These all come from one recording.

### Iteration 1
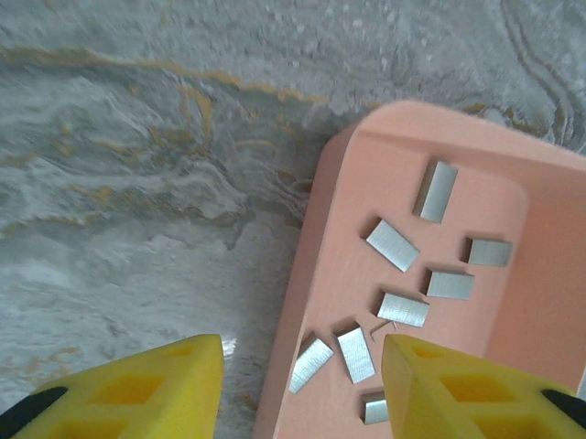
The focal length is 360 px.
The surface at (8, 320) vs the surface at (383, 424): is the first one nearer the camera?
yes

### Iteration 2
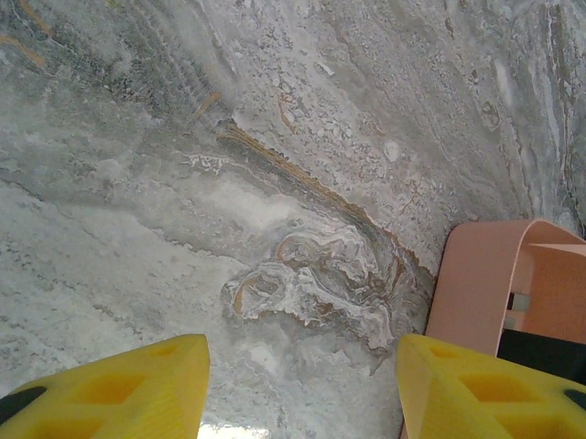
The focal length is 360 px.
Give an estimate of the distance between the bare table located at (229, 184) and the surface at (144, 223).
Approximately 1.3 inches.
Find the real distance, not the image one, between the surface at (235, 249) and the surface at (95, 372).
I get 2.9 inches.

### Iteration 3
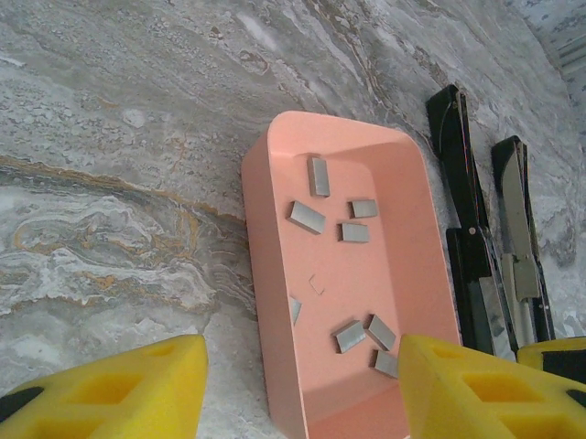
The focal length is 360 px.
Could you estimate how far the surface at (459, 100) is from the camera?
Somewhere near 13.3 inches.
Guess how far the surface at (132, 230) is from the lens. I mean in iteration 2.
It's about 4.7 inches away.
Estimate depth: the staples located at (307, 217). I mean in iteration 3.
Depth: 9.1 inches.

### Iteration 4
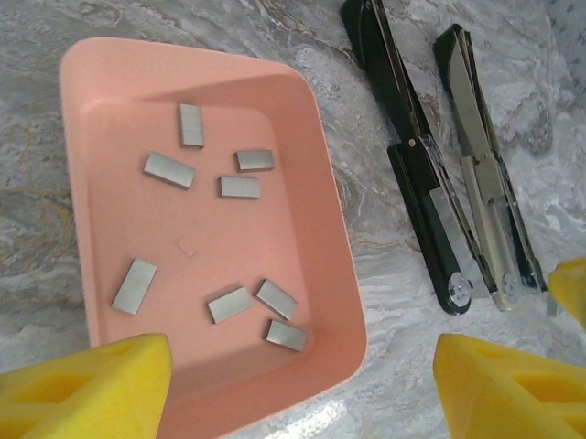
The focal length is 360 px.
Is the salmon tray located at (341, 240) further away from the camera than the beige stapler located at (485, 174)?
no
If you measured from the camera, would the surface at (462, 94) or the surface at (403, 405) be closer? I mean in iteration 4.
The surface at (403, 405) is the nearer one.
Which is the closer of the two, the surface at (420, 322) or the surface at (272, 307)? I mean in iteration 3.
I'd say the surface at (272, 307).
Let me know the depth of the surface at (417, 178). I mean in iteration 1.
It's about 6.4 inches away.
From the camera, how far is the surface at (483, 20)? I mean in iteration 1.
Estimated at 6.3 inches.
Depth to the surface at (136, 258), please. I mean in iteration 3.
6.8 inches.
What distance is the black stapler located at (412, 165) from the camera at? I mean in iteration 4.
Around 11.5 inches.
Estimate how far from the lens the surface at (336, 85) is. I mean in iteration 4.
I'd estimate 11.5 inches.
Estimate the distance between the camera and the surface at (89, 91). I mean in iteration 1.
Around 4.9 inches.
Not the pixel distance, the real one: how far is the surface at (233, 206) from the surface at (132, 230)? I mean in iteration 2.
My estimate is 1.5 inches.
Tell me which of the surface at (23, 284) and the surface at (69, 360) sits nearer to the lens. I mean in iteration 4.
The closer one is the surface at (69, 360).
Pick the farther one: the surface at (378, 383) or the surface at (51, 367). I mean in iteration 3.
The surface at (378, 383) is further.
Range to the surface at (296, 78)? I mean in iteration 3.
Approximately 10.2 inches.
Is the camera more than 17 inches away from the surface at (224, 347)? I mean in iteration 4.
no
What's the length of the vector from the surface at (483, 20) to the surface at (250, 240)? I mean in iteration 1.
5.6 inches
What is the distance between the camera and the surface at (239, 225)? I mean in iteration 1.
Around 5.8 inches.
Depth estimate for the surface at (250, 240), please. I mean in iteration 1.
The camera is 5.9 inches from the surface at (250, 240).
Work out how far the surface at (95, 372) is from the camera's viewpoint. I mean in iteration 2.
Roughly 2.8 inches from the viewpoint.
